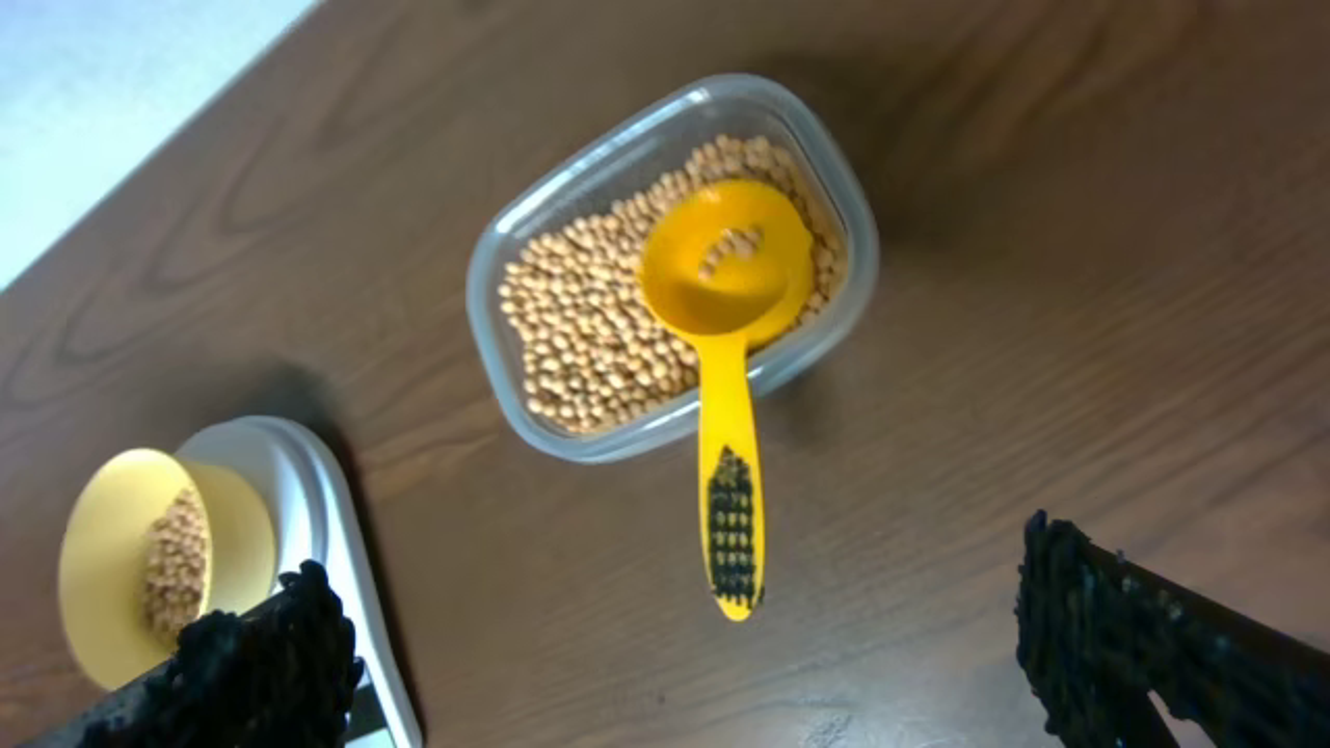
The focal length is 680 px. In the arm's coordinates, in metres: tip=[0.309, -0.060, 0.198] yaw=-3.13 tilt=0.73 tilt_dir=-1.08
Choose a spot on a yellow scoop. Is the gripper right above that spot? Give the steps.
Yellow scoop: at (724, 354)
Where the gripper would land: (847, 551)
Offset right in the picture ~ -0.030 m
Offset up in the picture ~ 0.070 m
Picture right, in the arm's axes = (cos(yaw), sin(yaw)) = (cos(-3.13), sin(-3.13)) = (-1.000, -0.012)
Picture up, in the arm's axes = (-sin(yaw), cos(yaw)) = (0.012, -1.000)
Move = offset right * picture right + offset up * picture up = -0.030 * (-1.000, -0.012) + 0.070 * (0.012, -1.000) = (0.031, -0.070) m
New position = tip + move = (0.309, -0.060) + (0.031, -0.070) = (0.340, -0.130) m
Length of the move = sqrt(0.031**2 + (-0.070)**2) = 0.077 m
Lined up (within 0.02 m)? 0.077 >= 0.02, so no
